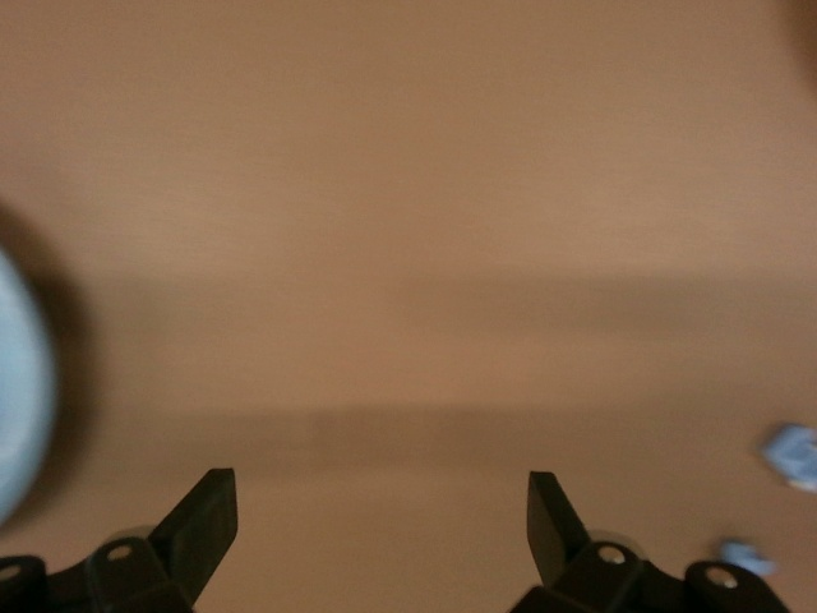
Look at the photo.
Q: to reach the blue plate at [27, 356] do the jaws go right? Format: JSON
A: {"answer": false}
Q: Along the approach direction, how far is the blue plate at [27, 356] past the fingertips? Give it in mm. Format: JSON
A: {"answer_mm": 65}
